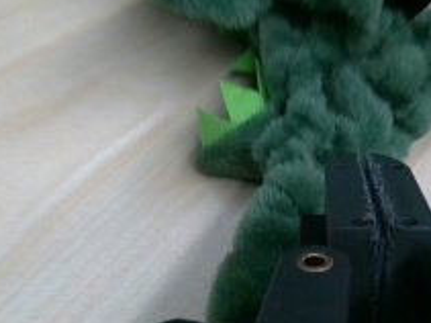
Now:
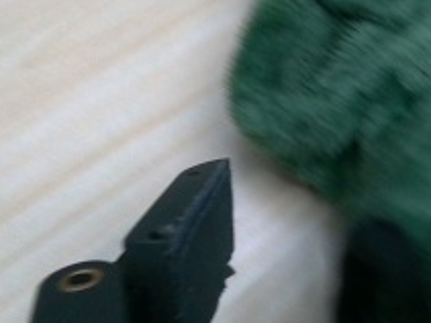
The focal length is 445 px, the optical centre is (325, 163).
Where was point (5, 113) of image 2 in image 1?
out of view
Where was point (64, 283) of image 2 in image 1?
on the gripper
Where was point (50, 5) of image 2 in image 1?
out of view
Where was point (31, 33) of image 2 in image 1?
out of view
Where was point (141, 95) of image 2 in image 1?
out of view
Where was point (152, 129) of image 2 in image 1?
out of view
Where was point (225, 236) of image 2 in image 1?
on the gripper
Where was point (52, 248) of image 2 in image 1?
out of view
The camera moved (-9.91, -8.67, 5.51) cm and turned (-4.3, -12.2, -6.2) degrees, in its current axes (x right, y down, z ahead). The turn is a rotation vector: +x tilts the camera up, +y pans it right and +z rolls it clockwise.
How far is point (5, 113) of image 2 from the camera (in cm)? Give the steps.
In image 1: out of view, so can't triangulate
Depth by eye ≈ 15.3 cm
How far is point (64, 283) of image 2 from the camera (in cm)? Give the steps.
In image 1: it moves with the camera, so can't triangulate
Depth by eye ≈ 6.5 cm
